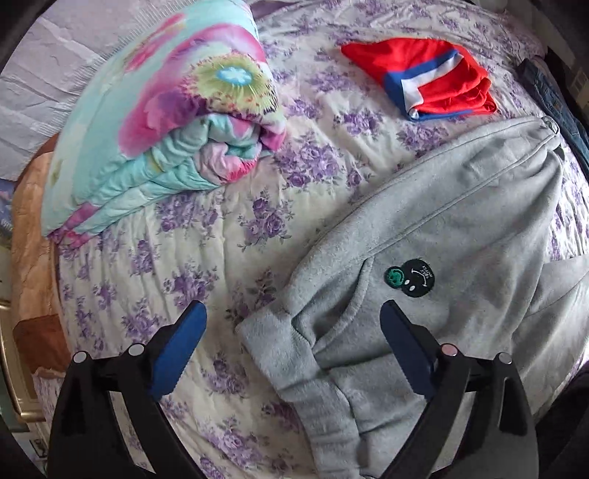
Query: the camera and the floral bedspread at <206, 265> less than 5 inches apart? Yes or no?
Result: No
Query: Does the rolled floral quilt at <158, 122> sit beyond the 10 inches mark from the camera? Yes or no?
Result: No
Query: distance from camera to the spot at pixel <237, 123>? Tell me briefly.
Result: Roughly 7.2 inches from the viewpoint.
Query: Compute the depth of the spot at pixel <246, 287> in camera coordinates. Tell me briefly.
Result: 8.1 inches from the camera.
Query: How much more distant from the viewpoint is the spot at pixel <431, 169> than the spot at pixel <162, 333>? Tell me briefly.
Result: Estimated 4.9 inches.
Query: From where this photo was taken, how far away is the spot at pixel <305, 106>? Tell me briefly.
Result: It's roughly 10.1 inches from the lens.
